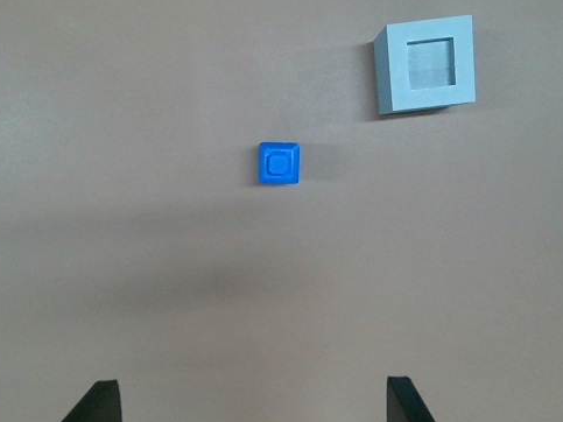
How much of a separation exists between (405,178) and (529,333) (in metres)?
0.28

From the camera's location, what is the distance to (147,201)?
583 millimetres

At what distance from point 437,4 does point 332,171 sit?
0.24m

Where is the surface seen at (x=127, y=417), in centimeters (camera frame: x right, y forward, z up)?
(-21.6, 62.2, -29.1)

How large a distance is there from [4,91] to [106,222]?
207mm

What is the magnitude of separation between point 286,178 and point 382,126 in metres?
0.15

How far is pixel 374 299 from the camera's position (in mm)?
594

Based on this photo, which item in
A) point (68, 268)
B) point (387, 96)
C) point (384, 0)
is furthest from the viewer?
point (68, 268)

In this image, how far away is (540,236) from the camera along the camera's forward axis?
1.900ft

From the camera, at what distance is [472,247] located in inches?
22.94

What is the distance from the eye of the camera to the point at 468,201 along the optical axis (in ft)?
1.89

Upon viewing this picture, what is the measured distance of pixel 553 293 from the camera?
1.931 ft

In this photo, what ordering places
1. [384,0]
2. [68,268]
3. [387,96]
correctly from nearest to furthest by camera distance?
1. [387,96]
2. [384,0]
3. [68,268]

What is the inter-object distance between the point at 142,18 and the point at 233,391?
0.50 metres

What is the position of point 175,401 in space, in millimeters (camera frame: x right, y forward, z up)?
(-148, 619, -266)

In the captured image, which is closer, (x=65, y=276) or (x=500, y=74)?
(x=500, y=74)

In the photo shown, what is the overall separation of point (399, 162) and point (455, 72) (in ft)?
0.42

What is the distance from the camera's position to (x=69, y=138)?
22.66 inches

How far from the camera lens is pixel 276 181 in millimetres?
512

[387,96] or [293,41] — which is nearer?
[387,96]

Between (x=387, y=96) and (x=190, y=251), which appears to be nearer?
(x=387, y=96)

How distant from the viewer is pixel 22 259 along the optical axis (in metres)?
0.60

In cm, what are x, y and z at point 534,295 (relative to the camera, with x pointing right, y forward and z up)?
(33.8, 59.0, -11.3)
